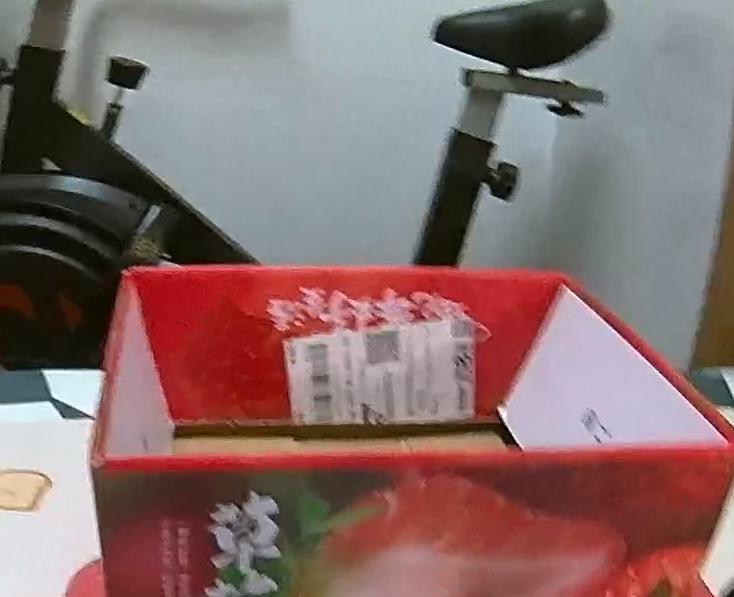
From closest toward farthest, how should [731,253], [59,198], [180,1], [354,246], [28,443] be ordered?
[28,443] < [731,253] < [59,198] < [180,1] < [354,246]

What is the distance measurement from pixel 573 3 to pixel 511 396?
61.7 cm

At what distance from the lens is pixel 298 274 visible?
0.507 m

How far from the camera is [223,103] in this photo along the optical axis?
125.4 centimetres

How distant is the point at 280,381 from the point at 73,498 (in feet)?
0.525

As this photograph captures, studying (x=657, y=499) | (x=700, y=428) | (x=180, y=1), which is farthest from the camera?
(x=180, y=1)

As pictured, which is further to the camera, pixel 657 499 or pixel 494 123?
pixel 494 123

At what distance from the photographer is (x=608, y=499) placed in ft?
1.098

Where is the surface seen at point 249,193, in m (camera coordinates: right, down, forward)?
(-0.194, -0.180, 1.305)

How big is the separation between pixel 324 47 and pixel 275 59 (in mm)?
84

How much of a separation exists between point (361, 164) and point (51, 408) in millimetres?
853

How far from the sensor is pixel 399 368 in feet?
1.774

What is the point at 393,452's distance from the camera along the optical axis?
305 mm

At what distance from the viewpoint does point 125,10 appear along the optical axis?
1183 millimetres

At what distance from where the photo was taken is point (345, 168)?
4.324ft

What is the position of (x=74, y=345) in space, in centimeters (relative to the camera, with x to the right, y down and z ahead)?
(-40.9, 6.1, 103.9)

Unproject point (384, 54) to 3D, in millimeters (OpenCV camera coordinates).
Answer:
(44, -409, 1271)

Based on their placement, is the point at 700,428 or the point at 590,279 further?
the point at 590,279

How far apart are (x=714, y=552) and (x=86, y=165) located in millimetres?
864

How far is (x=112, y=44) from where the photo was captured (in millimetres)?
1195

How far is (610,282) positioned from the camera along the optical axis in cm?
117.5

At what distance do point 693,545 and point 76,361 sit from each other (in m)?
0.899

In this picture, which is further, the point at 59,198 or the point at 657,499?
the point at 59,198
